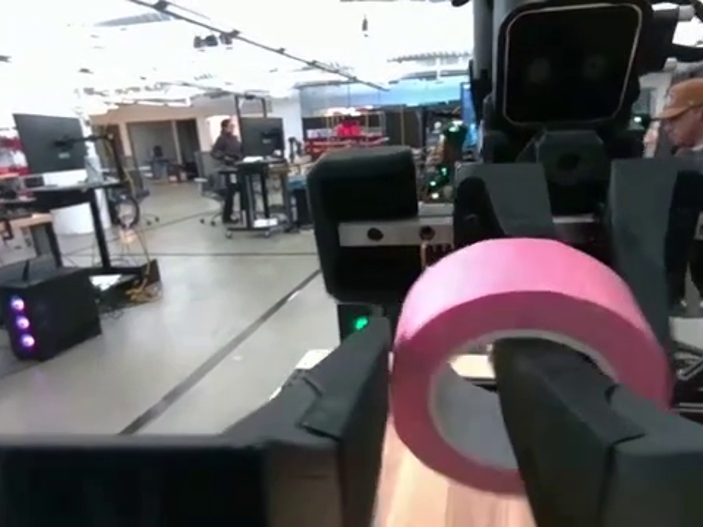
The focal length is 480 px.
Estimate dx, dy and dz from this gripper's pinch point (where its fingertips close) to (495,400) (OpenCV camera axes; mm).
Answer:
(15, 15, 10)

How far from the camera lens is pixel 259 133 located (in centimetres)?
561.0

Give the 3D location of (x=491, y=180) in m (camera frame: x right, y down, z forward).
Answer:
(0.047, -0.028, 0.155)

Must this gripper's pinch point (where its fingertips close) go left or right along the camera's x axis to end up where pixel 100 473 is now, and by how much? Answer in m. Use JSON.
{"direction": "left", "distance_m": 0.040}

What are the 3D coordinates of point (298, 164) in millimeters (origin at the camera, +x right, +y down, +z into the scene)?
(-614, -1168, 5721)

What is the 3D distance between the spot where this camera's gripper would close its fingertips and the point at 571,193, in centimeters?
10.3

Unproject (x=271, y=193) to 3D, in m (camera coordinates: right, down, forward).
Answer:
(-0.961, -0.853, 5.976)

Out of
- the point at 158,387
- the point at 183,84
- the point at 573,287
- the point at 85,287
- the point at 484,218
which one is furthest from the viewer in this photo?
the point at 183,84

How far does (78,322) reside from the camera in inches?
132.54

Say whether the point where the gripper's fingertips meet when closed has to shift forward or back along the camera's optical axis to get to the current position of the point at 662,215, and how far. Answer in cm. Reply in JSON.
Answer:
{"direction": "forward", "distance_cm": 2.9}

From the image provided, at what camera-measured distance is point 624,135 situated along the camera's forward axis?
176mm

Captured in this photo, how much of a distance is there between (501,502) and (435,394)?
0.468 meters

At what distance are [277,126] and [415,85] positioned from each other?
1660 mm

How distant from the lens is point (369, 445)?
0.265ft

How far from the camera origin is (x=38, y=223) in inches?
137.63

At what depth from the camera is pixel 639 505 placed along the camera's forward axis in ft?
0.158

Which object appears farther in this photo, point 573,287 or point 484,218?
point 484,218

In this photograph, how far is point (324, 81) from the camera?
554.8cm

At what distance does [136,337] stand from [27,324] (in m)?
0.622

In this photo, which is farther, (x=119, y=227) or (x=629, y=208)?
(x=119, y=227)

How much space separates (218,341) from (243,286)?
4.101 feet

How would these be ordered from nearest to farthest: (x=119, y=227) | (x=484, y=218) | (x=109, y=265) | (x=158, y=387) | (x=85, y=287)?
(x=484, y=218) → (x=158, y=387) → (x=85, y=287) → (x=109, y=265) → (x=119, y=227)

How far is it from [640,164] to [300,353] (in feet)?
9.509

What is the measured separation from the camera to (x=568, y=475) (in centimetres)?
6.5

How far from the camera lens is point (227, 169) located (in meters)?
5.633

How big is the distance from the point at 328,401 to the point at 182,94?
603.6cm

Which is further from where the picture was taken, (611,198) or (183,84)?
(183,84)
